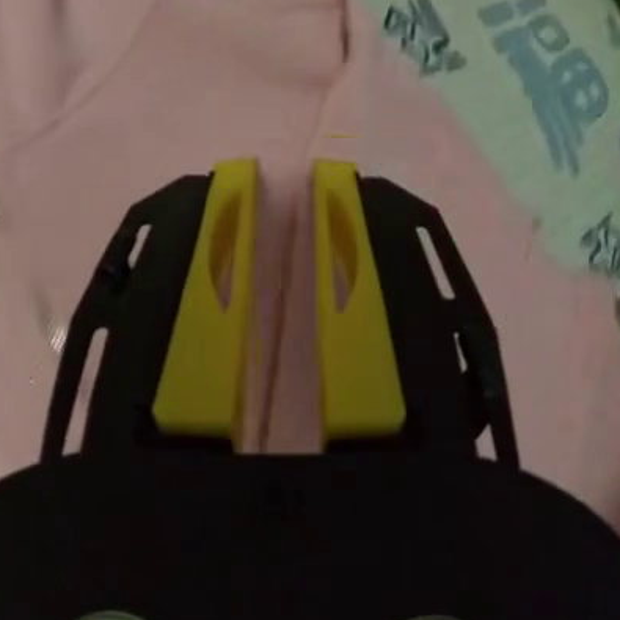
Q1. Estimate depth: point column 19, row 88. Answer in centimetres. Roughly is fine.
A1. Approximately 21 centimetres

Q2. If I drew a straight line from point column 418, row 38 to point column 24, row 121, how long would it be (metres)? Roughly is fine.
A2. Approximately 0.32 metres

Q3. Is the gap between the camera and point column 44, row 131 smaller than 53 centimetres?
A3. Yes

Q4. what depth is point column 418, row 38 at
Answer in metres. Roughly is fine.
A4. Approximately 0.33 metres

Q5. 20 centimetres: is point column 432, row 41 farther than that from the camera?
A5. Yes

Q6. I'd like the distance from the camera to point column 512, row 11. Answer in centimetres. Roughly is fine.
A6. Approximately 37 centimetres

